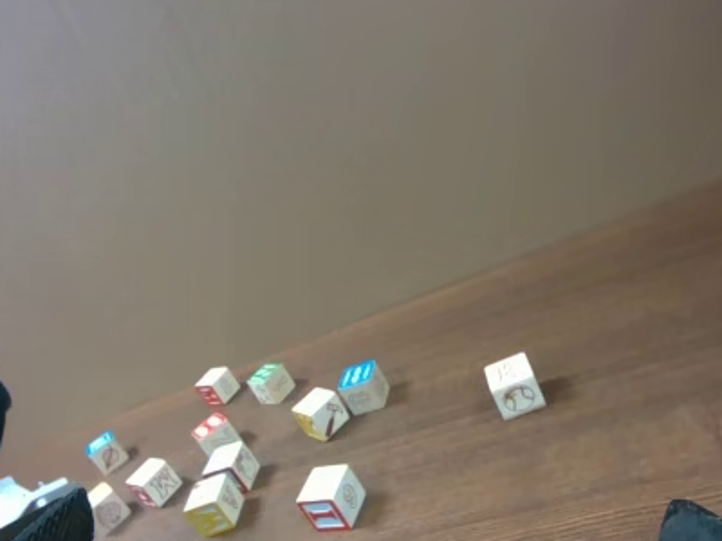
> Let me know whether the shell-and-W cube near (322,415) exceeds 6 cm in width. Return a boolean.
false
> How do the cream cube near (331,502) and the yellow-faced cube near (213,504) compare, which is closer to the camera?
the cream cube
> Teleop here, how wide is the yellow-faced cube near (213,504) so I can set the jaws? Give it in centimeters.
around 4.1 cm
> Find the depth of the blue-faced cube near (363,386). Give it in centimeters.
around 47.4 cm
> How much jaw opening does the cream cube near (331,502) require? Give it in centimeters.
around 3.8 cm
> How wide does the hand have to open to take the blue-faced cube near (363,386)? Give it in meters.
around 0.037 m
